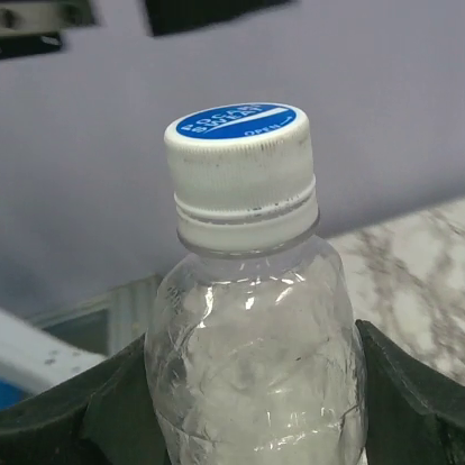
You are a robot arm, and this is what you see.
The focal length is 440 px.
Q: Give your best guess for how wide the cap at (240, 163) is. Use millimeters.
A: 27
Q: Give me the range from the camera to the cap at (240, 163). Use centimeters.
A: 7.8
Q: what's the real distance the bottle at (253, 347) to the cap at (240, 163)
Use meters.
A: 0.038
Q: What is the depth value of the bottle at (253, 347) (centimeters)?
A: 9.3
